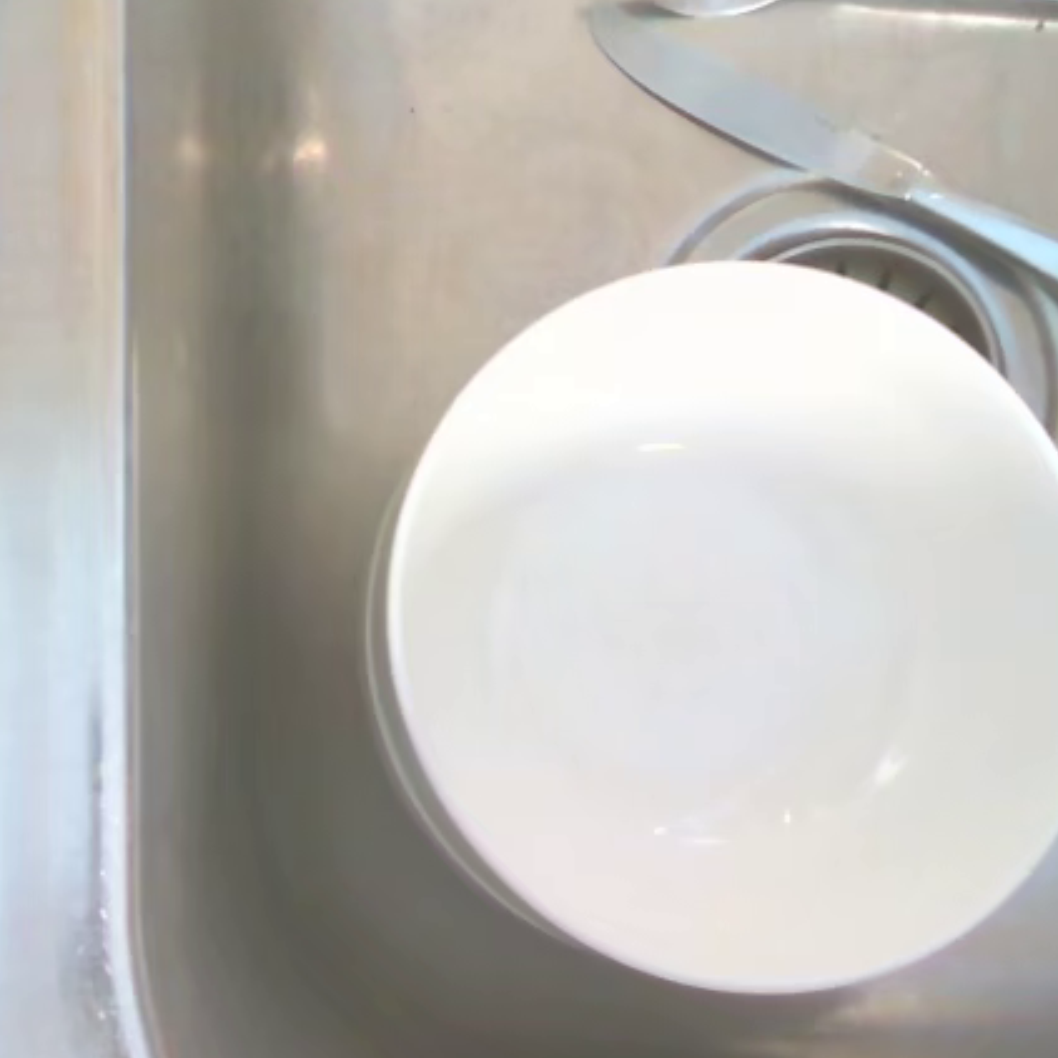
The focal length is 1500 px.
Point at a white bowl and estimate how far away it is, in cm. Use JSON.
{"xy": [740, 595], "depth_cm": 32.4}
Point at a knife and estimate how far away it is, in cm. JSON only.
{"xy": [730, 101], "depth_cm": 41.6}
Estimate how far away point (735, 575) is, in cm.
32.4
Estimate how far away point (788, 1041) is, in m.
0.396
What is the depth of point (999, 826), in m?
0.302
